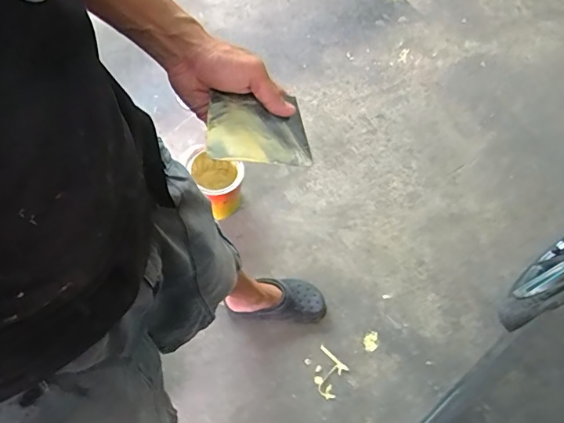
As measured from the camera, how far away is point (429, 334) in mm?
1351

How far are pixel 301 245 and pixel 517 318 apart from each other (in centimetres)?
54.0

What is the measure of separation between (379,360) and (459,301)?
28.3cm

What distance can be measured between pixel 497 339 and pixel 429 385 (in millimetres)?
228

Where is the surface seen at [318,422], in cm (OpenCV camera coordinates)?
(8.1, 50.2, 118.6)

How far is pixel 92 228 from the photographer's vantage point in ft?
1.138

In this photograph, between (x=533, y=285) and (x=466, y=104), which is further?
(x=466, y=104)

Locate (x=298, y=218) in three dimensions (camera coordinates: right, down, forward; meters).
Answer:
(0.044, 0.019, 1.433)

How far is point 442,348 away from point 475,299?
16.8 centimetres

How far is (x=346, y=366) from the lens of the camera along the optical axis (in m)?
1.269

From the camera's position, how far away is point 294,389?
1218 mm

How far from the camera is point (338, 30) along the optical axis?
69.29 inches

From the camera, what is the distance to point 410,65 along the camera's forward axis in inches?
69.08

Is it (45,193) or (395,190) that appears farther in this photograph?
(395,190)

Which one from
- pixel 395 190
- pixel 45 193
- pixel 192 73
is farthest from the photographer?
pixel 395 190

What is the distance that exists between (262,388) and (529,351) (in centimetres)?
70.0

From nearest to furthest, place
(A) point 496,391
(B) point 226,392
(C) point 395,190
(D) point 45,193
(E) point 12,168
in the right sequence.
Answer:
(E) point 12,168 → (D) point 45,193 → (B) point 226,392 → (A) point 496,391 → (C) point 395,190

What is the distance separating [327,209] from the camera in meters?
1.448

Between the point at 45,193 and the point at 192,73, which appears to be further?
the point at 192,73

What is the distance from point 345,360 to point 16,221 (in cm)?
110.0

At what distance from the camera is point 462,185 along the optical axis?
1565 millimetres

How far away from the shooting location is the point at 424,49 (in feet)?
5.781

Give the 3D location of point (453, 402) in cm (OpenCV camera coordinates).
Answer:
(41.3, 46.9, 127.2)
